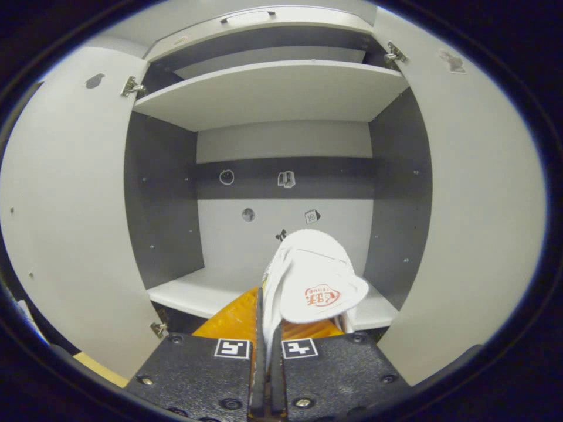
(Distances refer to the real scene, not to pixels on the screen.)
Q1. Kindly provide the distance between the spot at pixel (410, 140) and the spot at pixel (177, 210).
A1. I'd say 21.3 inches.

Q2. What's the z-distance of the spot at pixel (149, 150) from the camera?
A2. About 12.1 inches from the camera.

Q3. Are the camera and the spot at pixel (215, 238) less than 50 inches apart? (yes/no)
A3. yes

Q4. Of the spot at pixel (246, 244) and the spot at pixel (177, 210), which sits deeper in the scene?
A4. That's the spot at pixel (246, 244).

Q5. At what distance from the camera does the spot at pixel (410, 140) appear?
A5. I'd estimate 9.8 inches.

